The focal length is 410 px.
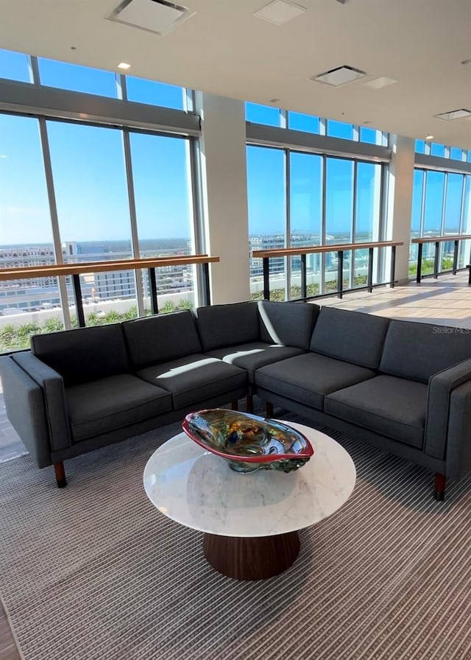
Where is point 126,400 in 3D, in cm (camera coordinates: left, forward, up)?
(66, 247, -43)

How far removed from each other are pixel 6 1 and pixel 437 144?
9.92 m

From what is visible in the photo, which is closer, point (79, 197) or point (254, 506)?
point (254, 506)

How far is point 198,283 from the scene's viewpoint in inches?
234

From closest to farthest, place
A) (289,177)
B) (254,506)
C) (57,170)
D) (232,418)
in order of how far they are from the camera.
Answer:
(254,506) → (232,418) → (57,170) → (289,177)

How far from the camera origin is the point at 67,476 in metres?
2.41

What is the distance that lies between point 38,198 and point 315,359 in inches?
142

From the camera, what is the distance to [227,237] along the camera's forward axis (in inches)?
232

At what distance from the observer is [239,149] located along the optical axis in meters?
5.84

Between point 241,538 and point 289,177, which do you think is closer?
point 241,538

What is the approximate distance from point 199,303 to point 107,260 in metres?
1.46

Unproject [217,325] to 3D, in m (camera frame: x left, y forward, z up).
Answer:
(0.16, 3.54, 0.04)

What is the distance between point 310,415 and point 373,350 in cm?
68

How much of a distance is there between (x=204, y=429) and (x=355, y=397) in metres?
1.03

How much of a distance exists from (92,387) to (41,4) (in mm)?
2706

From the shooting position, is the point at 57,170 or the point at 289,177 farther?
the point at 289,177

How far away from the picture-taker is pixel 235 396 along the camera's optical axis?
3.00 meters

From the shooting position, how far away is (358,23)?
3295 mm

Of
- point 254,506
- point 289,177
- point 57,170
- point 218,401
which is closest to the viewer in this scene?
point 254,506

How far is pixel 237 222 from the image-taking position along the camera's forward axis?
5965 mm

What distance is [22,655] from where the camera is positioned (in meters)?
1.39

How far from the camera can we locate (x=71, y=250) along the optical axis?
4.87 m

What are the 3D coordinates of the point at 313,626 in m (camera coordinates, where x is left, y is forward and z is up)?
(-0.28, 1.46, -1.06)
